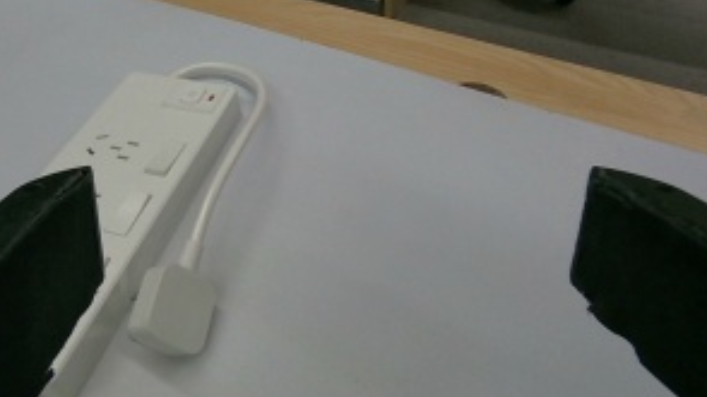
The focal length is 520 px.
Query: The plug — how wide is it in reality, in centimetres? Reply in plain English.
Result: About 3.7cm, judging by the image.
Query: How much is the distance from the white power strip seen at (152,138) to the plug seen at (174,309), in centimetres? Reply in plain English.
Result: Straight line: 12.5cm.
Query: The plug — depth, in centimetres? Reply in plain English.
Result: I'd say 23.8cm.
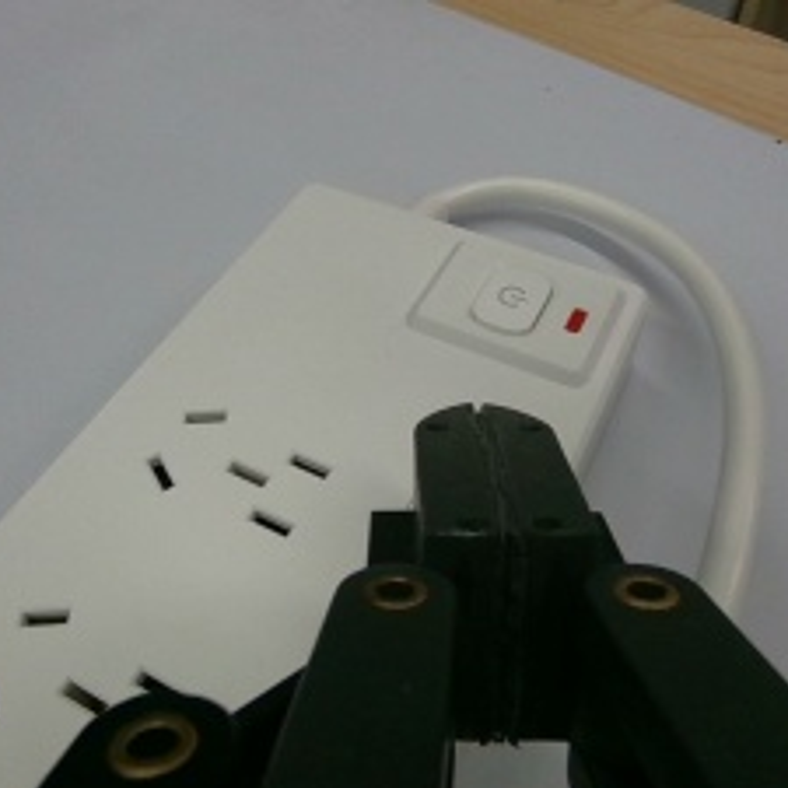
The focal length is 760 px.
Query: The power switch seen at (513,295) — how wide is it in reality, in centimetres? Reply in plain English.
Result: About 1.3cm, judging by the image.
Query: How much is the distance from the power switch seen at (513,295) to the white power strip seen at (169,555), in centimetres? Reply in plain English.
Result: Straight line: 8.2cm.
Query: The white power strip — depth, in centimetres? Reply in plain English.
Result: I'd say 12.7cm.
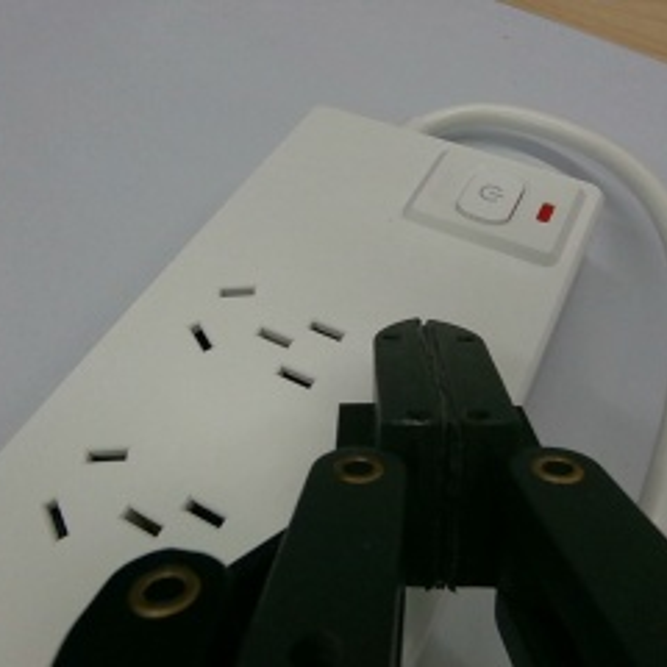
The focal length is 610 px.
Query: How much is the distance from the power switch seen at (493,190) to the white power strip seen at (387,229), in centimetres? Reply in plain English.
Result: Straight line: 2.8cm.
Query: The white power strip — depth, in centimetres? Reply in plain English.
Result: I'd say 14.4cm.
